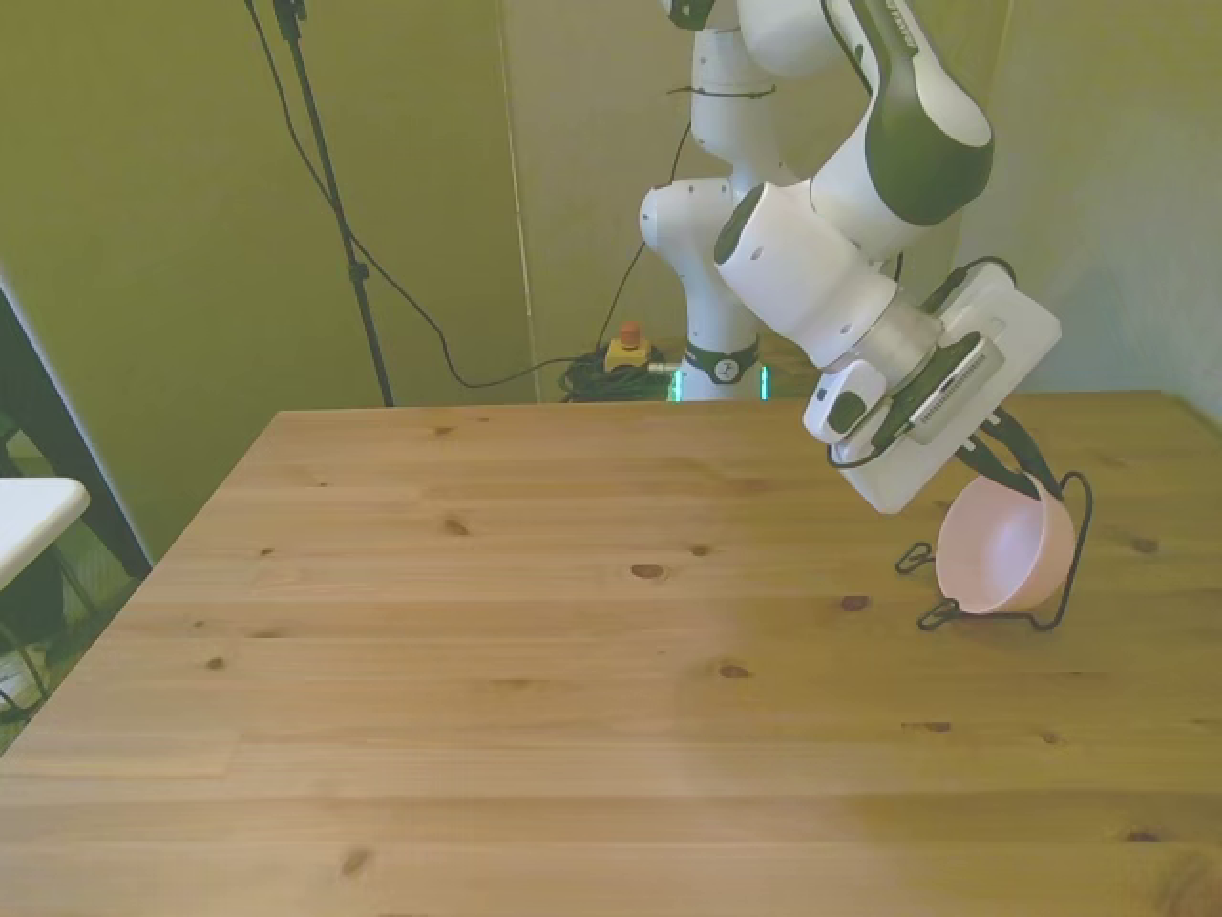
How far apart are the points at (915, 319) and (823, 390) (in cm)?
8.9
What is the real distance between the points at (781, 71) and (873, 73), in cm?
16.6
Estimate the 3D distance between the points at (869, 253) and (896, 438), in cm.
14.7
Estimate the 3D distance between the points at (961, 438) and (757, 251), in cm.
21.9
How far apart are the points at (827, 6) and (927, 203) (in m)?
0.20
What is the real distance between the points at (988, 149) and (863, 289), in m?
0.12
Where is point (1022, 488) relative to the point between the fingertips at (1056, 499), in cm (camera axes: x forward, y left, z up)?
-1.1, 3.4, 1.0
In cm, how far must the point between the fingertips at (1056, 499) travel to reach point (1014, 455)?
5.7
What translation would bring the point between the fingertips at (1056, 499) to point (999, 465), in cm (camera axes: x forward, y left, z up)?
-1.3, 5.3, 2.8
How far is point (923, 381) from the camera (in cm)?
57.1
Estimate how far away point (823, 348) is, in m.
0.57
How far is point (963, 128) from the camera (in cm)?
51.4
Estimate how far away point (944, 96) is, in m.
0.52
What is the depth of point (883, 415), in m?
0.58
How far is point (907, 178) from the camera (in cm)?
52.4
